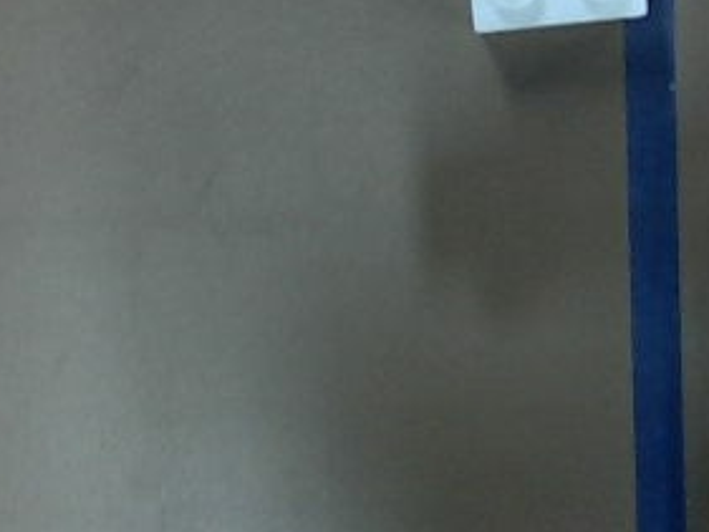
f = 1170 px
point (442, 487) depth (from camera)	236 millimetres
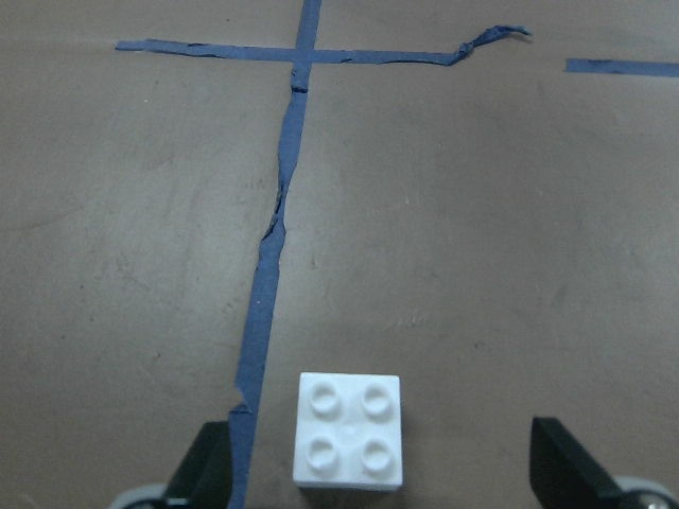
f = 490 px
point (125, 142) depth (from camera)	233 millimetres
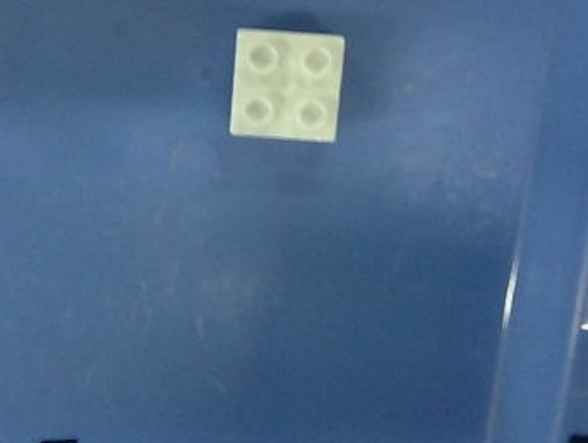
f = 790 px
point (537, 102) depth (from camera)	270 millimetres
